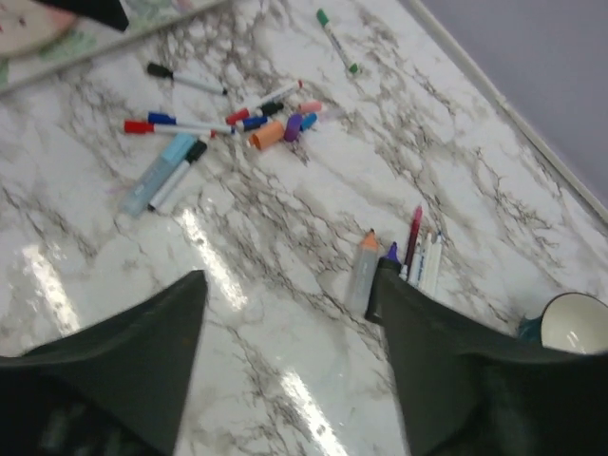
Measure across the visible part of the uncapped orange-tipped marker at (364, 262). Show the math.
Real size ≈ 10.1 cm
Edge pixels: (353, 312), (372, 229)
Size in pixels = √((372 − 353)² + (312 − 229)²) = 85 px
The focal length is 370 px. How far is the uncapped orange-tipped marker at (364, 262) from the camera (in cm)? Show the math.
Distance = focal length × real size ÷ size in pixels = 370 × 10.1 ÷ 85 = 44.0 cm
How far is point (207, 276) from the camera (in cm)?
39.9
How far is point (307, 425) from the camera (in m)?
0.363
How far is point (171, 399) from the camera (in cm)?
11.1
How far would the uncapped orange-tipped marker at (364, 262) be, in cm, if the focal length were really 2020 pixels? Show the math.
Distance = focal length × real size ÷ size in pixels = 2020 × 10.1 ÷ 85 = 240.0 cm
